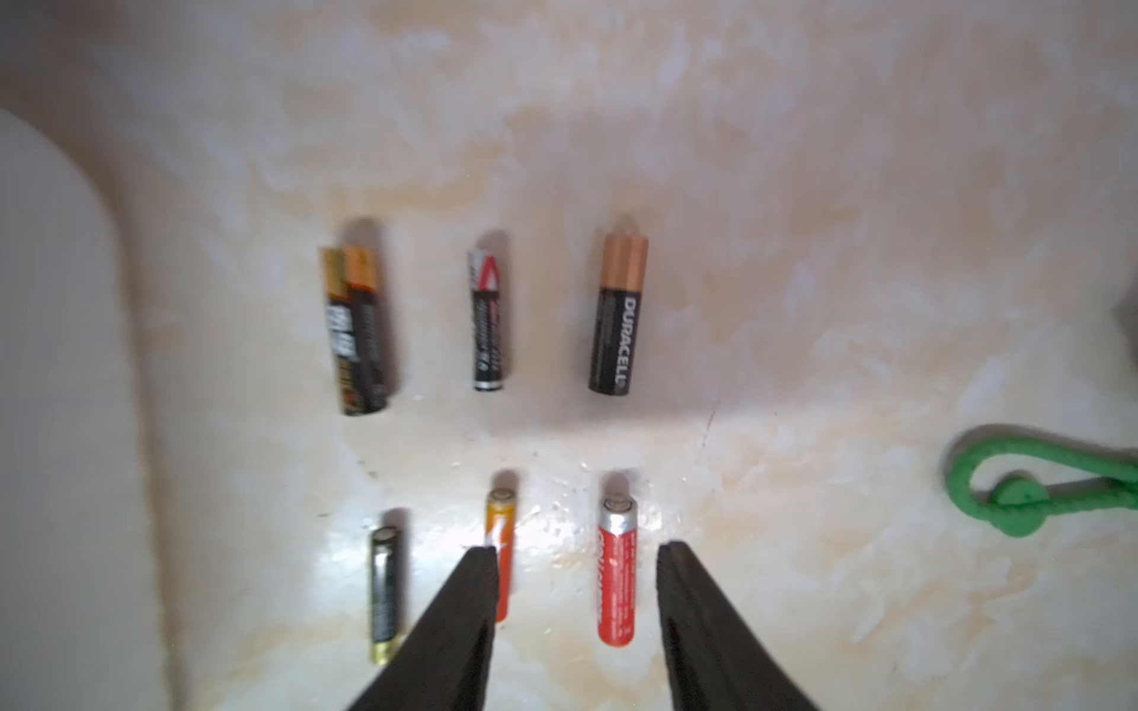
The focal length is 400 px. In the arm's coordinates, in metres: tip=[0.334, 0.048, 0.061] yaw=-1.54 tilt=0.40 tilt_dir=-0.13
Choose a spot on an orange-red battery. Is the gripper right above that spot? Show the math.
Orange-red battery: at (504, 499)
Going straight down, the gripper lands at: (566, 486)
Offset right in the picture ≈ -0.023 m
Offset up in the picture ≈ -0.002 m
Picture right, in the arm's axes = (cos(yaw), sin(yaw)) = (cos(-1.54), sin(-1.54)) = (0.031, -1.000)
Picture up, in the arm's axes = (-sin(yaw), cos(yaw)) = (1.000, 0.031)
Move = offset right × picture right + offset up × picture up = -0.023 × (0.031, -1.000) + (-0.002) × (1.000, 0.031) = (-0.003, 0.023) m
Target = tip + move = (0.334, 0.048) + (-0.003, 0.023) = (0.331, 0.071) m
Length of the move = √((-0.003)² + 0.023²) = 0.023 m
Lined up (within 0.02 m)? 0.023 ≥ 0.02, so no
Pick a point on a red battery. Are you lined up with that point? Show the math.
Red battery: at (618, 507)
Going straight down, the gripper lands at: (566, 486)
Offset right in the picture ≈ 0.018 m
Offset up in the picture ≈ -0.007 m
Picture right, in the arm's axes = (cos(yaw), sin(yaw)) = (cos(-1.54), sin(-1.54)) = (0.031, -1.000)
Picture up, in the arm's axes = (-sin(yaw), cos(yaw)) = (1.000, 0.031)
Move = offset right × picture right + offset up × picture up = 0.018 × (0.031, -1.000) + (-0.007) × (1.000, 0.031) = (-0.006, -0.018) m
Target = tip + move = (0.334, 0.048) + (-0.006, -0.018) = (0.328, 0.030) m
Length of the move = √((-0.006)² + (-0.018)²) = 0.019 m
Lined up (within 0.02 m)? 0.019 < 0.02, so yes
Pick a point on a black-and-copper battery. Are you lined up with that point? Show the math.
Black-and-copper battery: at (626, 247)
Going straight down, the gripper lands at: (566, 486)
Offset right in the picture ≈ 0.017 m
Offset up in the picture ≈ 0.079 m
Picture right, in the arm's axes = (cos(yaw), sin(yaw)) = (cos(-1.54), sin(-1.54)) = (0.031, -1.000)
Picture up, in the arm's axes = (-sin(yaw), cos(yaw)) = (1.000, 0.031)
Move = offset right × picture right + offset up × picture up = 0.017 × (0.031, -1.000) + 0.079 × (1.000, 0.031) = (0.080, -0.015) m
Target = tip + move = (0.334, 0.048) + (0.080, -0.015) = (0.414, 0.033) m
Length of the move = √(0.080² + (-0.015)²) = 0.081 m
Lined up (within 0.02 m)? 0.081 ≥ 0.02, so no
